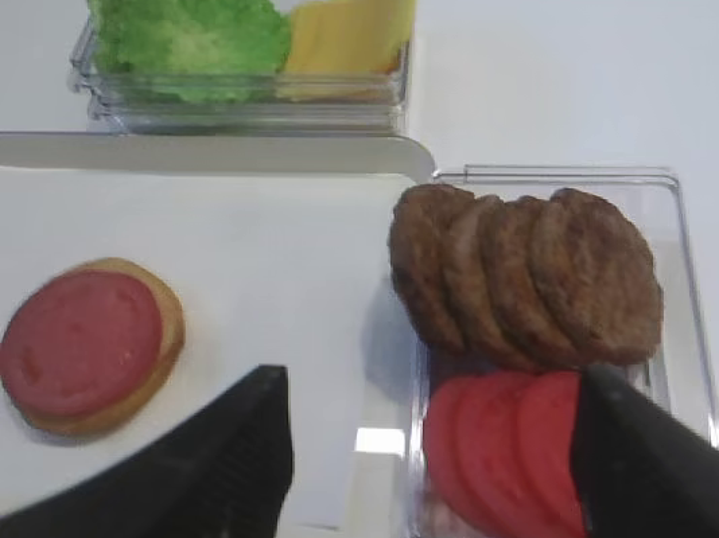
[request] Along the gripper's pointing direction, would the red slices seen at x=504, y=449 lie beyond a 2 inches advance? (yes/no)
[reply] Yes.
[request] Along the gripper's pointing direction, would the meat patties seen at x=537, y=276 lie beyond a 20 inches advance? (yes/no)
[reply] No.
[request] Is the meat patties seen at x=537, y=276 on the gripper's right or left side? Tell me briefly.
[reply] right
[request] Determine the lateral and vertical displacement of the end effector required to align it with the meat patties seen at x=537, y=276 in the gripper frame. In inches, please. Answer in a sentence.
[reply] It's 2.0 inches right and 1.8 inches down in the gripper's frame.
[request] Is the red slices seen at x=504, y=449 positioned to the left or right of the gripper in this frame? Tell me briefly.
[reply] Right, no doubt.
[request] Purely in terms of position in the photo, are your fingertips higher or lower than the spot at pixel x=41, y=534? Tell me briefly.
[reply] In the photo, the fingertips appear higher than the spot at pixel x=41, y=534.
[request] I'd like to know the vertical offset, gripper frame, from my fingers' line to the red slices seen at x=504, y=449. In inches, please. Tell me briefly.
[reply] About 4.3 inches down.
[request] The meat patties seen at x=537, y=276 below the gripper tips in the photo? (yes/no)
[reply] No.
